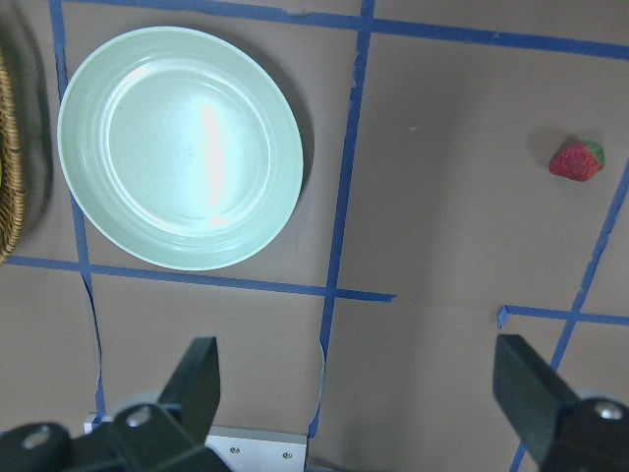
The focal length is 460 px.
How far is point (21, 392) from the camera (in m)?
0.503
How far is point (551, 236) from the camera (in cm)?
41.4
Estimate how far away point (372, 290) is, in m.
0.441
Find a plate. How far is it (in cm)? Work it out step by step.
Pixel: (180, 142)
Endpoints: (88, 57), (271, 239)
Apparent size = sqrt((271 - 88)^2 + (239 - 57)^2) = 258 px
Physical size: about 19.5 cm
Distance = focal length * physical size / apparent size = 460 * 19.5 / 258 = 34.8 cm
